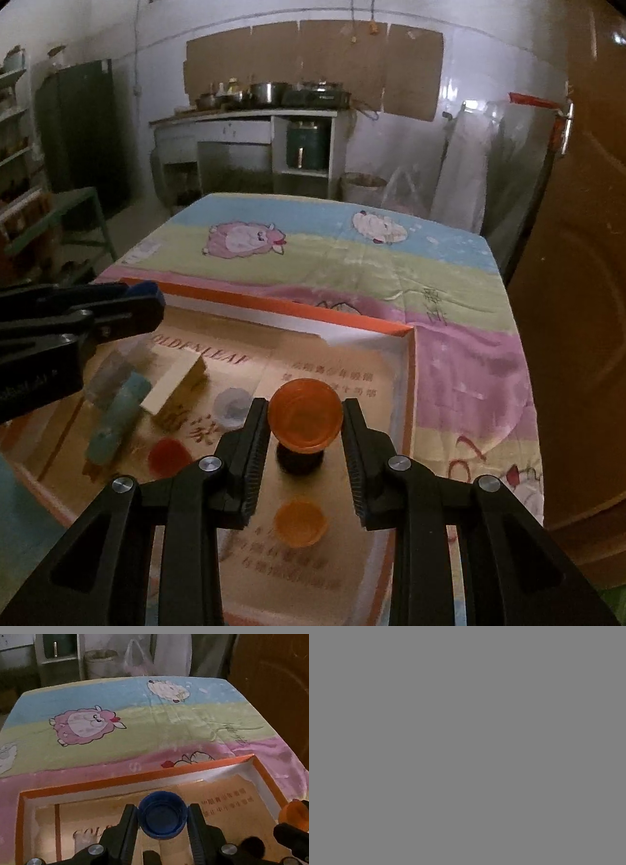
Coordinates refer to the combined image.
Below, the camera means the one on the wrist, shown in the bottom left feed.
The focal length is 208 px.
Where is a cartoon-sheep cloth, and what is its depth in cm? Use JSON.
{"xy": [132, 720], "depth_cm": 34.9}
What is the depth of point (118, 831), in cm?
9.4
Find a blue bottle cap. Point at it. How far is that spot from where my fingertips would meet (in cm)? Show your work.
Where the fingertips would meet: pixel (162, 810), depth ≈ 13.1 cm
Blue bottle cap: pixel (162, 817), depth ≈ 12.1 cm
Forward = object depth − fingertip depth = 12.1 − 13.1 = -1.0 cm
Right of the fingertips ≈ 0.0 cm
Down from the fingertips ≈ 0.3 cm
Total distance = √(forward² + right² + down²) = √((-1.0)² + 0.0² + 0.3²) = 1.0 cm
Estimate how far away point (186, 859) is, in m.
0.189
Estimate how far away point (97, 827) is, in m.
0.205
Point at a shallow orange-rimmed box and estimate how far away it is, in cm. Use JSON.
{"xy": [132, 779], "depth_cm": 22.7}
